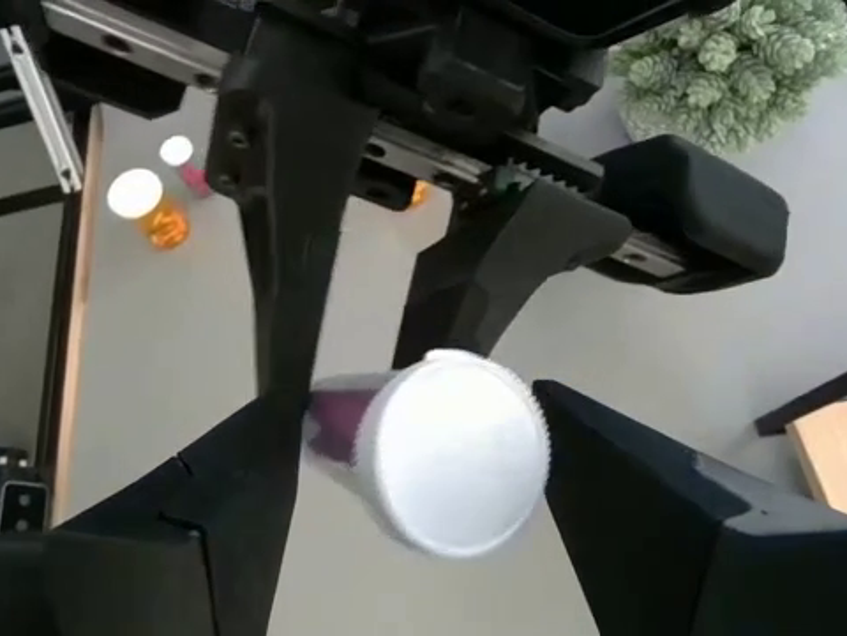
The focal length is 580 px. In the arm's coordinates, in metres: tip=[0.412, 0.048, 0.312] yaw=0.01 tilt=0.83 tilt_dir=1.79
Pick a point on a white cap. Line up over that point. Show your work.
White cap: at (454, 442)
Spot straight below the gripper: (426, 412)
Gap right in the picture: about 0.008 m
Gap up in the picture: about -0.013 m
Picture right, in the arm's axes = (cos(yaw), sin(yaw)) = (cos(0.01), sin(0.01)) = (1.000, 0.010)
Picture up, in the arm's axes = (-sin(yaw), cos(yaw)) = (-0.010, 1.000)
Move = gap right * picture right + gap up * picture up = 0.008 * (1.000, 0.010) + (-0.013) * (-0.010, 1.000) = (0.008, -0.013) m
Goal = tip + move = (0.412, 0.048) + (0.008, -0.013) = (0.420, 0.035) m
Length of the move = sqrt(0.008^2 + (-0.013)^2) = 0.015 m
Already lined up (within 0.02 m)? 0.015 < 0.02, so yes
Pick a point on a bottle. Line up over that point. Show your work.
Bottle: at (140, 202)
Spot straight below the gripper: (426, 412)
Gap right in the picture: about -0.257 m
Gap up in the picture: about 0.258 m
Picture right, in the arm's axes = (cos(yaw), sin(yaw)) = (cos(0.01), sin(0.01)) = (1.000, 0.010)
Picture up, in the arm's axes = (-sin(yaw), cos(yaw)) = (-0.010, 1.000)
Move = gap right * picture right + gap up * picture up = -0.257 * (1.000, 0.010) + 0.258 * (-0.010, 1.000) = (-0.260, 0.255) m
Goal = tip + move = (0.412, 0.048) + (-0.260, 0.255) = (0.152, 0.303) m
Length of the move = sqrt((-0.260)^2 + 0.255^2) = 0.364 m
Already lined up (within 0.02 m)? 0.364 >= 0.02, so no
